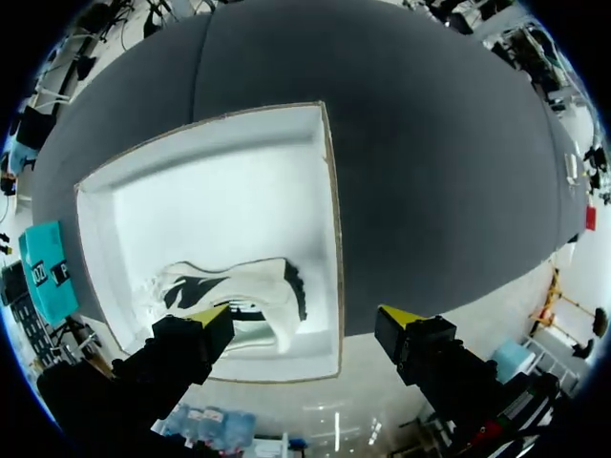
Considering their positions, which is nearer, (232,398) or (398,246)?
(398,246)

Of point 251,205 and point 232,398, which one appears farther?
point 232,398

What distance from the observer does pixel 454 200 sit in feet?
0.878

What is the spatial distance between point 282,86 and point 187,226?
0.798 ft

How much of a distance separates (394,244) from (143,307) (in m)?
0.386

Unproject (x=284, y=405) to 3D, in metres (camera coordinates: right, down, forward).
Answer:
(-0.049, 0.397, 0.341)

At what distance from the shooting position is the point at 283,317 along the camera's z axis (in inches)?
7.08

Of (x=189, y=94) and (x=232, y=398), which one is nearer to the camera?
(x=189, y=94)

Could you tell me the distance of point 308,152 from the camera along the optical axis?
0.247 metres

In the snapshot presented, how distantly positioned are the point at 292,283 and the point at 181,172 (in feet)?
0.729

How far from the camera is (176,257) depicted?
0.860 feet

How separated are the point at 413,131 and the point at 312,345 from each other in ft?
1.164

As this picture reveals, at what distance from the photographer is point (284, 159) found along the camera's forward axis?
0.248m

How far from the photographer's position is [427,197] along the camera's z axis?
26.5 centimetres

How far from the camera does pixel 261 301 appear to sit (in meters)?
0.187

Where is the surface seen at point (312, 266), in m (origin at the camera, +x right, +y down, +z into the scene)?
(0.009, 0.044, 0.270)

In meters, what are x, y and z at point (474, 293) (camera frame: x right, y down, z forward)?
(0.356, 0.126, 0.304)

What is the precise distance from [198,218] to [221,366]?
203mm

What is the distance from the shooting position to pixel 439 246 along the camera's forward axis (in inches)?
11.02

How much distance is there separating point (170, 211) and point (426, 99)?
446 mm

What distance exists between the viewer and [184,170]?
0.242 m
